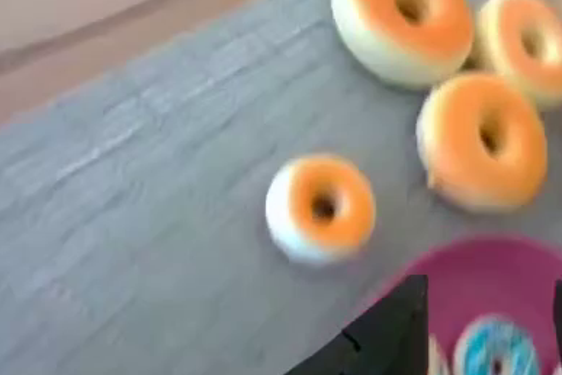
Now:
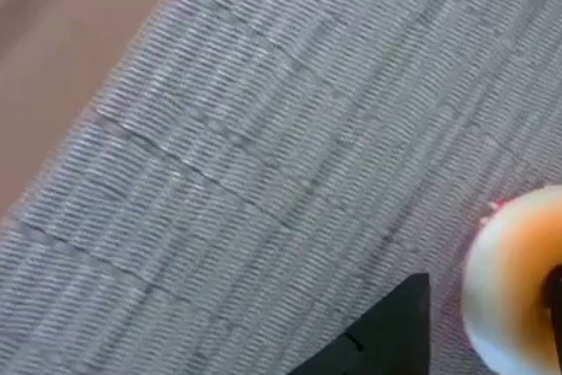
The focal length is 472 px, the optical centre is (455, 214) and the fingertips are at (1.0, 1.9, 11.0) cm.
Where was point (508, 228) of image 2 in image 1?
[288, 173]
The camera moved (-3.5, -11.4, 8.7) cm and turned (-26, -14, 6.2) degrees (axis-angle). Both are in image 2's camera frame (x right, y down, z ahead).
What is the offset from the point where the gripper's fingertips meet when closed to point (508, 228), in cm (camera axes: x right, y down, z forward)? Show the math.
Same point in image 1: (288, 173)
Lens distortion: small
Without the rotation = (288, 173) rotated by (26, 14, -6.2) degrees = (381, -44)
Shift in y = -44 − 228 = -272 px
Pixels from centre = -44 − 214 = -258 px
Depth = (focal length × move down − pixels from centre × move ahead) ÷ shift = (472 × (-11.4) − (-258) × 8.7) ÷ (-272) = (-5380.8 − (-2244.6)) ÷ (-272) = -3136.2 ÷ (-272) = 11.5 cm
Right of the camera = (x − centre x) × depth ÷ focal length = (508 − 455) × 11.5 ÷ 472 = 1.3 cm
Down from the camera = (y − centre y) × depth ÷ focal length = (228 − 214) × 11.5 ÷ 472 = 0.3 cm
Offset = (right, down, depth) − fingertips = (1.3, 0.3, 11.5) − (1.0, 1.9, 11.0) = (0.3, -1.6, 0.5) cm
If I closed now, would that point be between the fingertips? maybe
